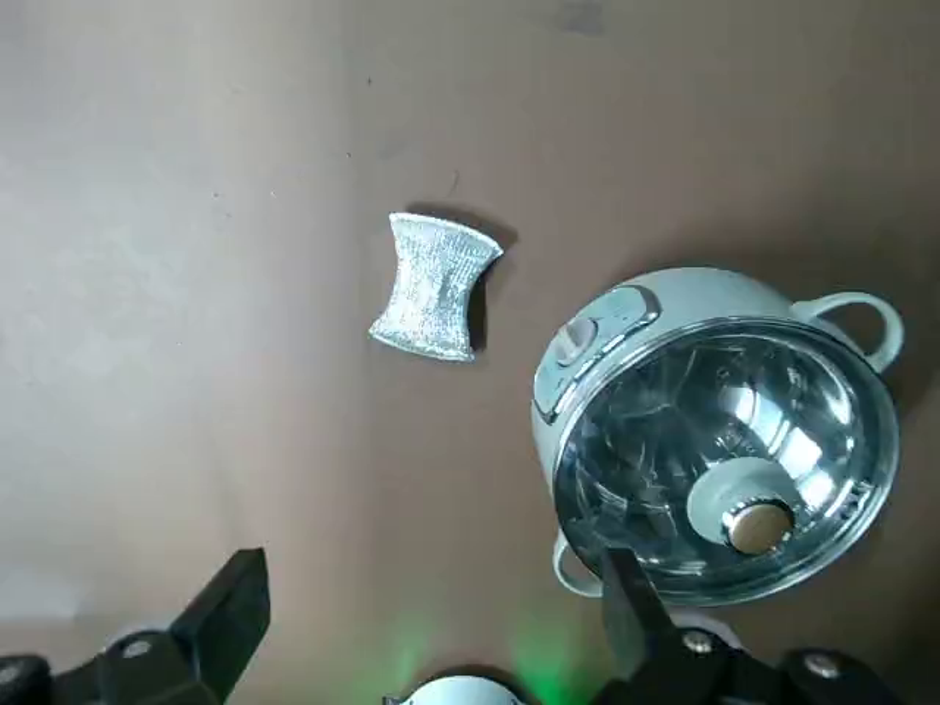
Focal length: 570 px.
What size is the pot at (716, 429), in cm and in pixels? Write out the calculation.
True size ≈ 24.9 cm
Edge pixels: (534, 430), (898, 444)
Size in pixels = √((898 − 534)² + (444 − 430)²) = 364 px
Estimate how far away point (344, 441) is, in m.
0.550
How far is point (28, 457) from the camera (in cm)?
55.9
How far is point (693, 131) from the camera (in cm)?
43.9
